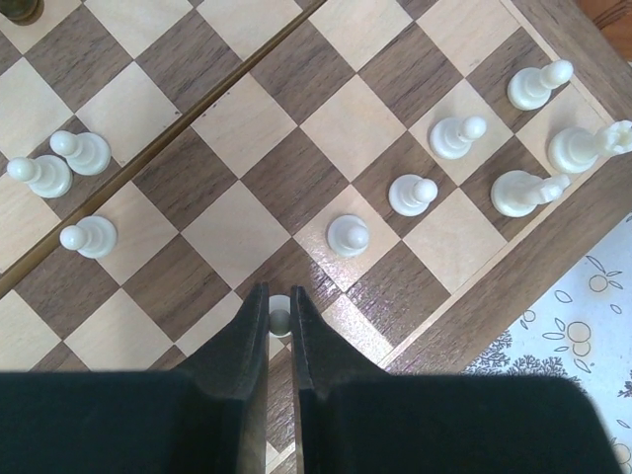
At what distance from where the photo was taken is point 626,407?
203 millimetres

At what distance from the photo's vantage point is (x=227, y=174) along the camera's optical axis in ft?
0.529

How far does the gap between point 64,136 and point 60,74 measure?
0.132ft

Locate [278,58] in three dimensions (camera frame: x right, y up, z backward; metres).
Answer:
(-0.015, 0.069, -0.163)

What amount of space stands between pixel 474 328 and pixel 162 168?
137mm

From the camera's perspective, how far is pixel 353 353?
0.087 m

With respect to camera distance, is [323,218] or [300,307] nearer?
[300,307]

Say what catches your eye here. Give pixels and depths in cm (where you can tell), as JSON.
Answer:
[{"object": "knight", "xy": [520, 193], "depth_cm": 15.6}, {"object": "white pawn", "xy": [278, 320]}]

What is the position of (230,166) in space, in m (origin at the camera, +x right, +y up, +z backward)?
(-0.033, 0.027, -0.161)

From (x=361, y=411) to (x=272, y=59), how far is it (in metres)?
0.155

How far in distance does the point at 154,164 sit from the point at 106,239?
3.3cm

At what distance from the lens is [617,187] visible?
176 millimetres

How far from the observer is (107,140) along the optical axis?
0.515 ft

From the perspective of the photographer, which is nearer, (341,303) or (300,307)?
(300,307)

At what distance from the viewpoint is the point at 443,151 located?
16.4cm

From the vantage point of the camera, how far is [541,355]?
0.199 metres

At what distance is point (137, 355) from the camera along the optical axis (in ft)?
0.520
